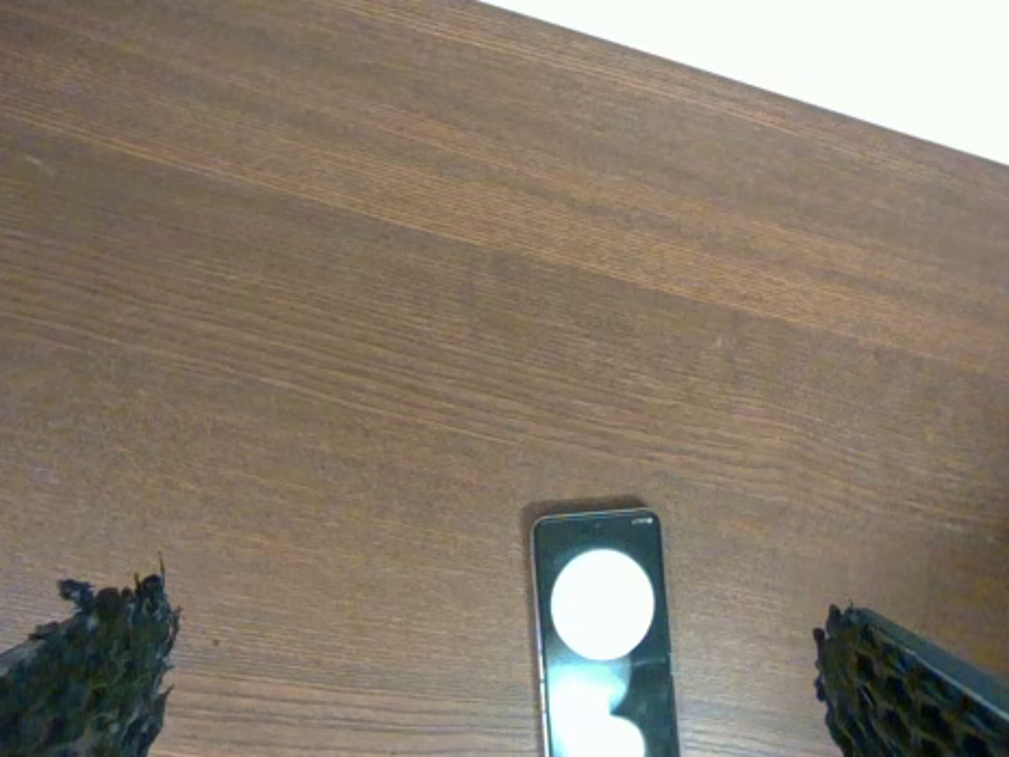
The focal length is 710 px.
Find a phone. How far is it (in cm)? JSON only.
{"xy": [610, 740], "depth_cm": 36.2}
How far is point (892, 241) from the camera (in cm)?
44.5
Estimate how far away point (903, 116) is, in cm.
44.4
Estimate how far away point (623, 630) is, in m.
0.37
